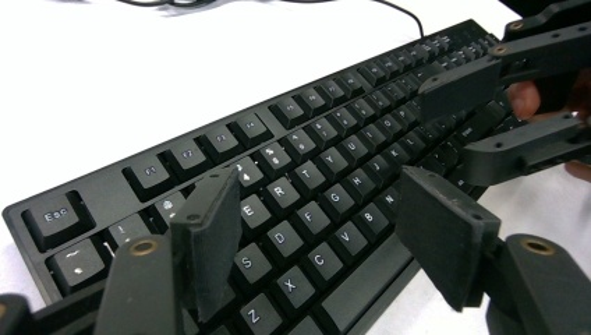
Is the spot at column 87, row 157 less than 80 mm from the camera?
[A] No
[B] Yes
[A] No
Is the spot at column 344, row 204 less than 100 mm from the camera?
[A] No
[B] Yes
[A] No
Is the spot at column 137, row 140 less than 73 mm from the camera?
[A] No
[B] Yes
[A] No
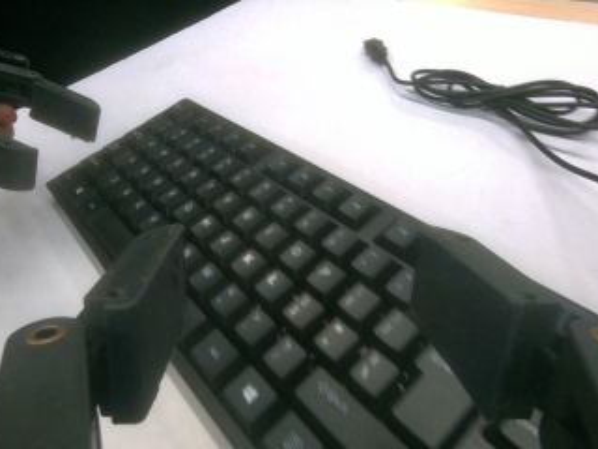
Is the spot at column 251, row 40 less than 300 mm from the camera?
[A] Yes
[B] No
[B] No
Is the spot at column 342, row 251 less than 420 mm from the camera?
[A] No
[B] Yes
[B] Yes
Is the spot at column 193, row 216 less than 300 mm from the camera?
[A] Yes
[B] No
[A] Yes
